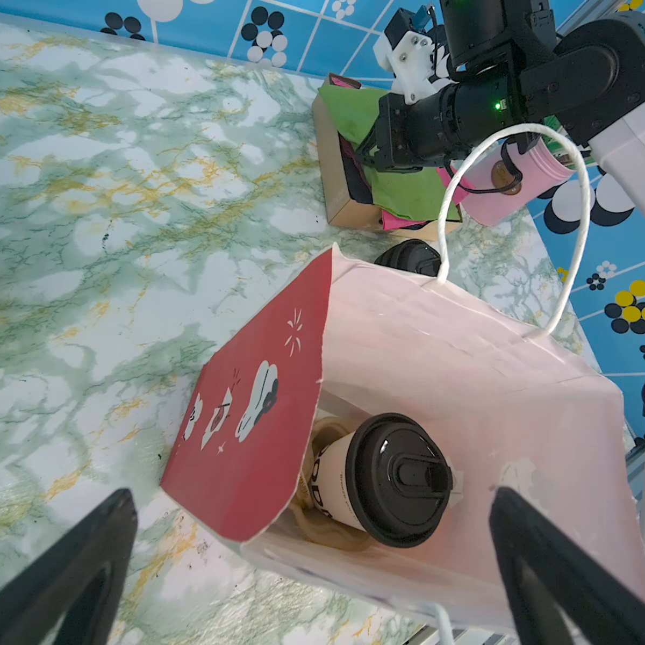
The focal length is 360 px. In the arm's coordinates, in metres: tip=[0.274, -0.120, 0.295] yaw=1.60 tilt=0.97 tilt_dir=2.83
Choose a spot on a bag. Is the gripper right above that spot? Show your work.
Bag: at (369, 339)
Where the gripper would land: (272, 501)
Gap right in the picture ≈ 0.098 m
Gap up in the picture ≈ 0.087 m
Picture right, in the arm's axes = (cos(yaw), sin(yaw)) = (cos(1.60), sin(1.60)) = (-0.029, 1.000)
Picture up, in the arm's axes = (-sin(yaw), cos(yaw)) = (-1.000, -0.029)
Move = gap right × picture right + gap up × picture up = 0.098 × (-0.029, 1.000) + 0.087 × (-1.000, -0.029) = (-0.090, 0.095) m
Target = tip + move = (0.274, -0.120) + (-0.090, 0.095) = (0.184, -0.025) m
Distance to move = √((-0.090)² + 0.095²) = 0.131 m
Lined up (within 0.02 m)? 0.131 ≥ 0.02, so no
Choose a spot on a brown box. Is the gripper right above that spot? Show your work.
Brown box: at (351, 209)
Where the gripper would land: (272, 501)
Gap right in the picture ≈ 0.174 m
Gap up in the picture ≈ 0.301 m
Picture right, in the arm's axes = (cos(yaw), sin(yaw)) = (cos(1.60), sin(1.60)) = (-0.029, 1.000)
Picture up, in the arm's axes = (-sin(yaw), cos(yaw)) = (-1.000, -0.029)
Move = gap right × picture right + gap up × picture up = 0.174 × (-0.029, 1.000) + 0.301 × (-1.000, -0.029) = (-0.306, 0.165) m
Target = tip + move = (0.274, -0.120) + (-0.306, 0.165) = (-0.032, 0.045) m
Distance to move = √((-0.306)² + 0.165²) = 0.348 m
Lined up (within 0.02 m)? 0.348 ≥ 0.02, so no
